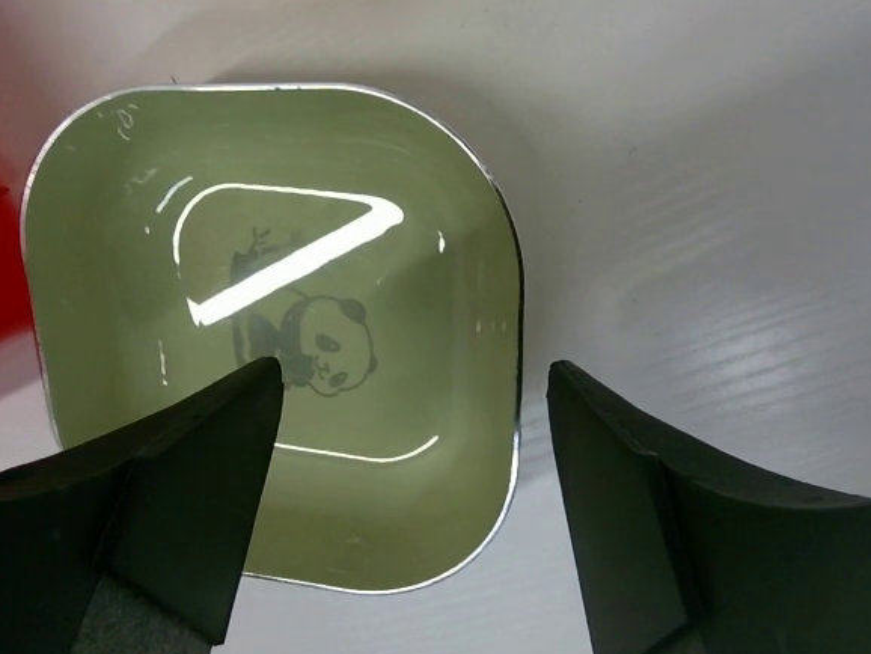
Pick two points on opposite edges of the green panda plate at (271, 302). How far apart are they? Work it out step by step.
Physical size ~ 14.7 cm
Edges: (36, 338), (520, 338)
Size in pixels = 520 - 36 = 484 px
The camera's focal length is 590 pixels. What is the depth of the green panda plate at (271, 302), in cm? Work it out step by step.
Distance from the camera = focal length * physical size / size in pixels = 590 * 14.7 / 484 = 17.9 cm
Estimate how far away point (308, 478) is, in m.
0.20
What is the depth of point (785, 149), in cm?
15.3
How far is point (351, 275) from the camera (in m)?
0.18
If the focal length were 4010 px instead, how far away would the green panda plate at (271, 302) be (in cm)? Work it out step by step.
Distance from the camera = focal length * physical size / size in pixels = 4010 * 14.7 / 484 = 121.8 cm
